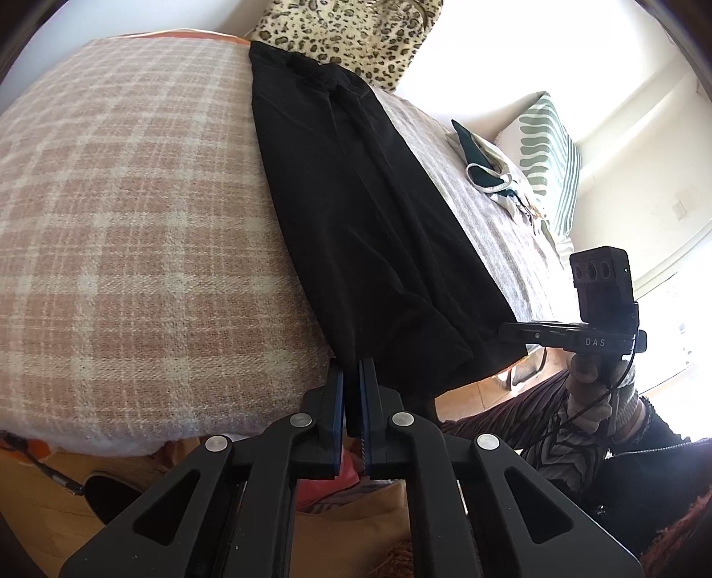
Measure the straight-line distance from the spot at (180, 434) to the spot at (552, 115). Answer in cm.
About 124.1 centimetres apart.
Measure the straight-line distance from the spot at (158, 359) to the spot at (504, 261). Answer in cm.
About 39.1 centimetres apart.
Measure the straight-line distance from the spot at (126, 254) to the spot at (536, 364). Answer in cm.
About 143.1 centimetres apart.
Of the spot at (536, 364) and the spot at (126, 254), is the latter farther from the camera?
no
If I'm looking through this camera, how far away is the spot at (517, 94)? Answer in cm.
It's about 64.4 centimetres away.
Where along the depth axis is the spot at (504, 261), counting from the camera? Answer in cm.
33.8 centimetres or so.
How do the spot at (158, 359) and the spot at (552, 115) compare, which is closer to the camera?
The spot at (158, 359), it seems.
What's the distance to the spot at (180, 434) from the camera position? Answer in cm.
Looks like 8.8 centimetres.
